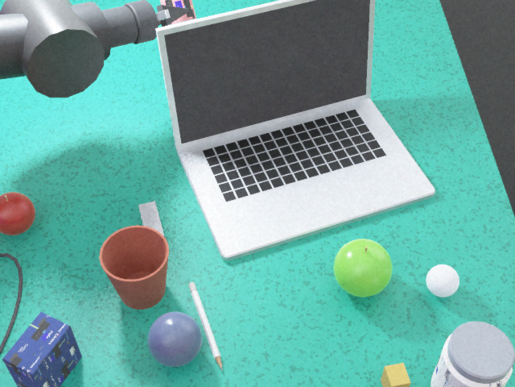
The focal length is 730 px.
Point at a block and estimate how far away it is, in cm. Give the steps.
Location: (395, 376)
Endpoints: (382, 374), (407, 374)
Size in pixels = 407 - 382 = 25 px
Actual size ≈ 2.9 cm
Depth = focal length · actual size / size in pixels = 730 · 2.9 / 25 = 84.7 cm
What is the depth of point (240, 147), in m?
1.141
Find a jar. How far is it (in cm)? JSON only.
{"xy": [475, 358], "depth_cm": 80.1}
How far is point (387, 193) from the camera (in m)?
1.080
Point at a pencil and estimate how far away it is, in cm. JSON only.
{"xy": [205, 324], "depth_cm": 94.0}
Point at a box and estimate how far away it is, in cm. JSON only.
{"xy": [43, 354], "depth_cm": 83.7}
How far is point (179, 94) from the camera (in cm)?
108.0
